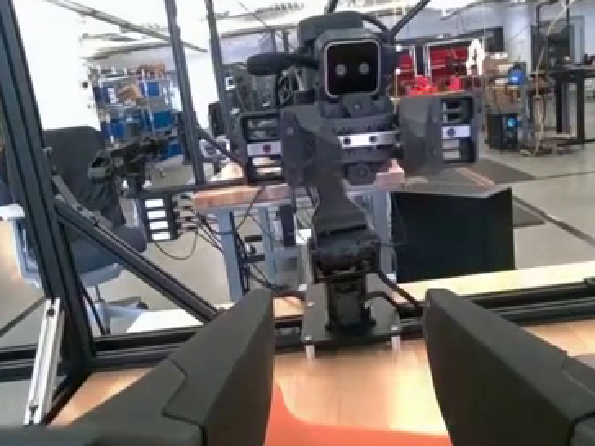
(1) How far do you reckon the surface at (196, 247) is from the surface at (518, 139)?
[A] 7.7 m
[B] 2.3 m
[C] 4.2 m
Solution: C
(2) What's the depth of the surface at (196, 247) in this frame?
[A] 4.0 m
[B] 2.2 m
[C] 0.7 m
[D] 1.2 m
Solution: B
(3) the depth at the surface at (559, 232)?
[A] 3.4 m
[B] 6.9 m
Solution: A
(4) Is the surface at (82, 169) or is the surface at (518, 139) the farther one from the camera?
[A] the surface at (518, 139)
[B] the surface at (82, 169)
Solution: A
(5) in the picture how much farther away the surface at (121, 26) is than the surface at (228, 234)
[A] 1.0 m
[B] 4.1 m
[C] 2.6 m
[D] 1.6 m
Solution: C
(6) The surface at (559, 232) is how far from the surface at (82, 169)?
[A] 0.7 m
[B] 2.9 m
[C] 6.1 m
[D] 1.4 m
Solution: B
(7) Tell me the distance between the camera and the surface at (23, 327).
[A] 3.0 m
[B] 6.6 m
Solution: A
